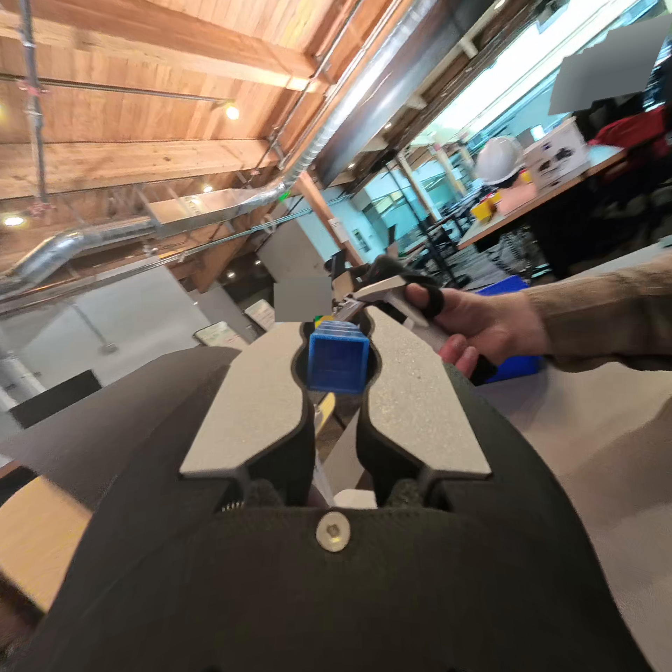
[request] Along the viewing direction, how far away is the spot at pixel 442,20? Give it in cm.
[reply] The depth is 310.3 cm.
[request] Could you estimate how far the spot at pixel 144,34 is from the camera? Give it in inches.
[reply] Roughly 76.4 in.
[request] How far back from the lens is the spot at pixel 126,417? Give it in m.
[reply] 0.393 m from the camera.
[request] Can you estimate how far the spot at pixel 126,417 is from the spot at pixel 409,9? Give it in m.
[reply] Best guess: 4.167 m.
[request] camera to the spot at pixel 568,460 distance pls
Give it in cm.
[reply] Roughly 30.9 cm.
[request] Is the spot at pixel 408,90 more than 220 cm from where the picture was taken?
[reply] yes
